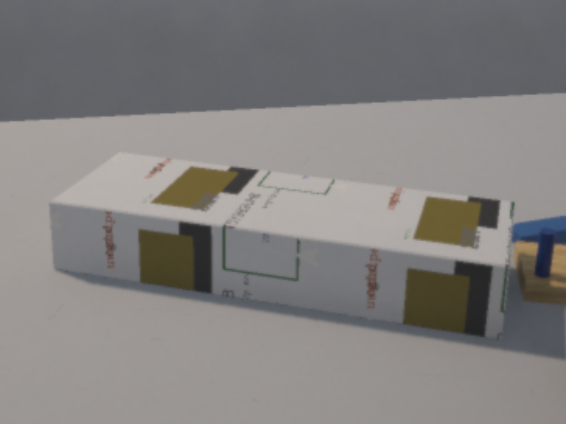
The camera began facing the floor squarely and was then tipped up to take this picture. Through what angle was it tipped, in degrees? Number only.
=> 66
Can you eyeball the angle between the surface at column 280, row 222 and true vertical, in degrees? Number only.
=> 90
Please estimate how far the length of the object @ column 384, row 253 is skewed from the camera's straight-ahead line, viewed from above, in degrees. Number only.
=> 74
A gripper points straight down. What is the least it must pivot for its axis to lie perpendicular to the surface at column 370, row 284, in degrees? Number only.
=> 90
